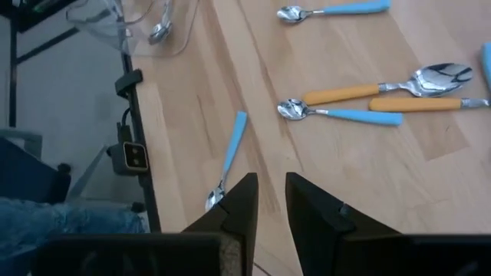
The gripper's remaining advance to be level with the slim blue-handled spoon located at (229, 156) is 24 cm.
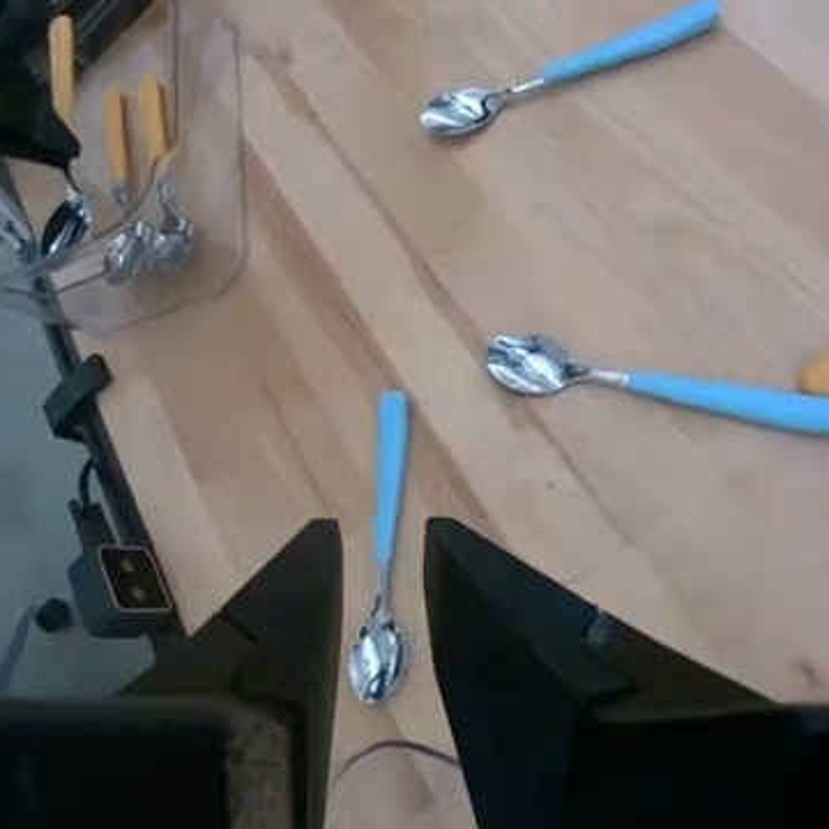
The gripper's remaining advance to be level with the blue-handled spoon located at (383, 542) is 24 cm.
